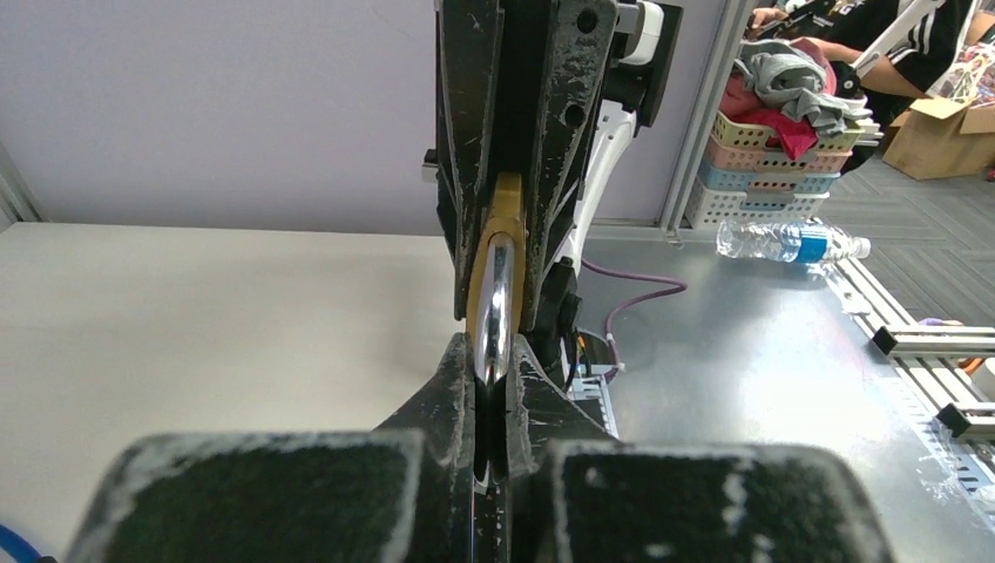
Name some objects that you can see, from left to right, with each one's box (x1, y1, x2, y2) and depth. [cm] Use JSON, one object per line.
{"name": "plastic basket", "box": [685, 179, 830, 230], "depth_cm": 79.4}
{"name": "plastic basket", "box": [698, 158, 840, 195], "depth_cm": 76.9}
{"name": "plastic basket", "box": [706, 135, 852, 174], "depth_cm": 74.0}
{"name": "plastic basket", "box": [711, 111, 862, 152], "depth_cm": 71.7}
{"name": "clear plastic water bottle", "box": [717, 222, 871, 264], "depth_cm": 75.8}
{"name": "red cloth", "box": [719, 73, 764, 117], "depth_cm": 73.3}
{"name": "red cloth", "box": [733, 109, 818, 161], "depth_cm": 69.8}
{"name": "gray cloth", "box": [735, 40, 871, 137], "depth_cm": 70.3}
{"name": "red cloth", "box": [790, 38, 837, 95], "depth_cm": 80.4}
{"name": "cardboard box", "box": [884, 99, 995, 179], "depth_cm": 283.3}

